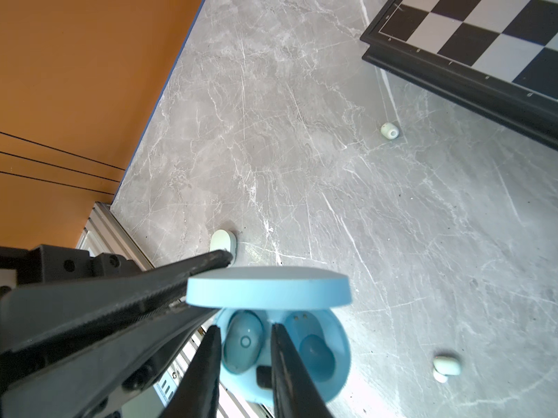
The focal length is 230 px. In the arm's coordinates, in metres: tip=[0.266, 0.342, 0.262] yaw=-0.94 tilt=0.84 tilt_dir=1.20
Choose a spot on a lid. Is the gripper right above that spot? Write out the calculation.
Lid: at (268, 287)
Going straight down, the gripper lands at: (243, 335)
Offset right in the image ≈ 0.021 m
Offset up in the image ≈ 0.020 m
Image right, in the arm's axes = (cos(yaw), sin(yaw)) = (cos(-0.94), sin(-0.94)) = (0.590, -0.808)
Image up, in the arm's axes = (-sin(yaw), cos(yaw)) = (0.808, 0.590)
Move = offset right × image right + offset up × image up = 0.021 × (0.590, -0.808) + 0.020 × (0.808, 0.590) = (0.029, -0.005) m
Goal = tip + move = (0.266, 0.342) + (0.029, -0.005) = (0.295, 0.337) m
Length of the move = √(0.029² + (-0.005)²) = 0.029 m
Lined up (within 0.02 m)? 0.029 ≥ 0.02, so no
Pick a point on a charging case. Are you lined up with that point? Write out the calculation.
Charging case: at (335, 365)
Going straight down, the gripper lands at: (243, 335)
Offset right in the image ≈ 0.032 m
Offset up in the image ≈ -0.010 m
Image right, in the arm's axes = (cos(yaw), sin(yaw)) = (cos(-0.94), sin(-0.94)) = (0.590, -0.808)
Image up, in the arm's axes = (-sin(yaw), cos(yaw)) = (0.808, 0.590)
Move = offset right × image right + offset up × image up = 0.032 × (0.590, -0.808) + (-0.010) × (0.808, 0.590) = (0.011, -0.032) m
Goal = tip + move = (0.266, 0.342) + (0.011, -0.032) = (0.277, 0.310) m
Length of the move = √(0.011² + (-0.032)²) = 0.034 m
Lined up (within 0.02 m)? 0.034 ≥ 0.02, so no
